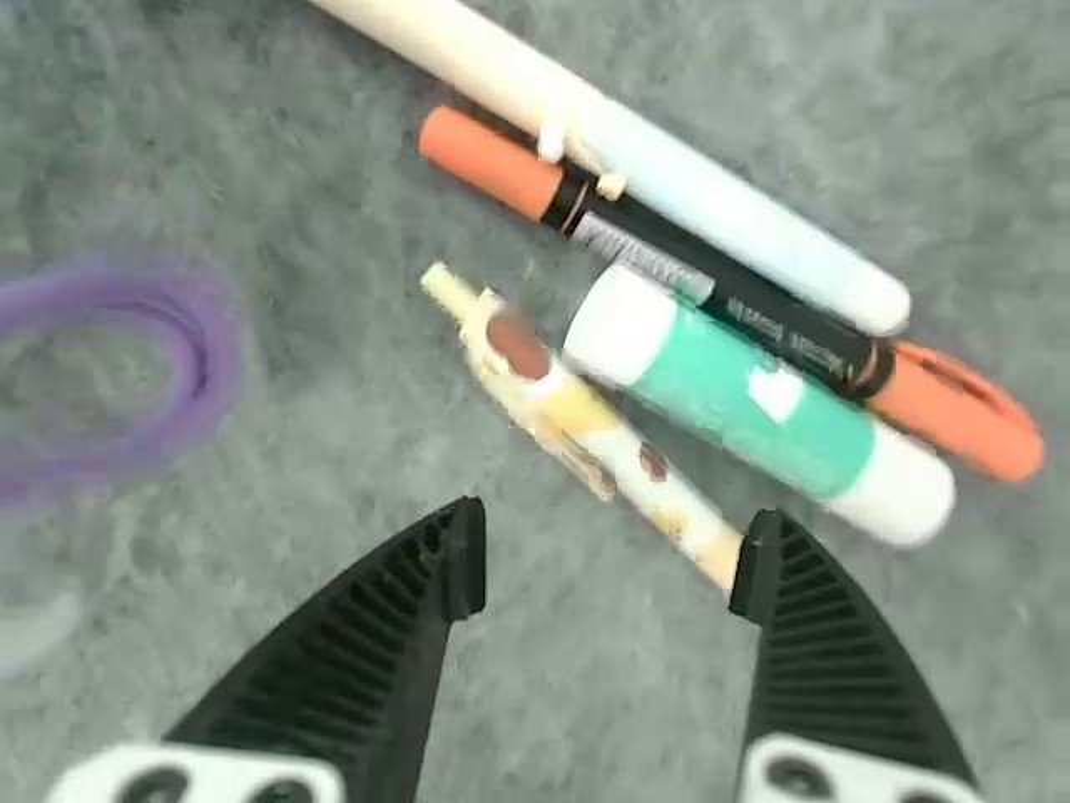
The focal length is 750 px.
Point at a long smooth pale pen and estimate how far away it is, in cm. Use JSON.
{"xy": [636, 159], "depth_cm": 13.9}
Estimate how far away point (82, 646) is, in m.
0.16
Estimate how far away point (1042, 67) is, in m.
0.15
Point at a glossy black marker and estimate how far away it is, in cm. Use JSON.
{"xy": [719, 301], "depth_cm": 14.8}
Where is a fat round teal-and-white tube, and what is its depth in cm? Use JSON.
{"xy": [753, 404], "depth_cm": 14.1}
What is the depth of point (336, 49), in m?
0.14
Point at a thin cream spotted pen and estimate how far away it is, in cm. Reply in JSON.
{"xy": [577, 420], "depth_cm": 14.8}
